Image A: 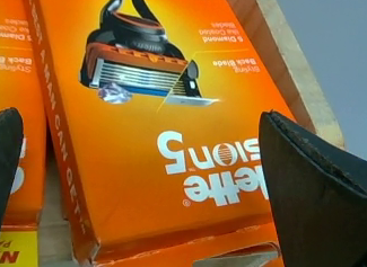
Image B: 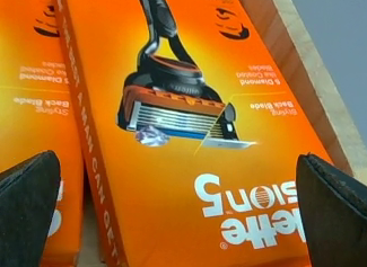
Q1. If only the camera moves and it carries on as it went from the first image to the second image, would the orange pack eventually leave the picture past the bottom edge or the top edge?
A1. the bottom edge

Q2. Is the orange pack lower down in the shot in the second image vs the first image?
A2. yes

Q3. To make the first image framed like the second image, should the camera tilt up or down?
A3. up

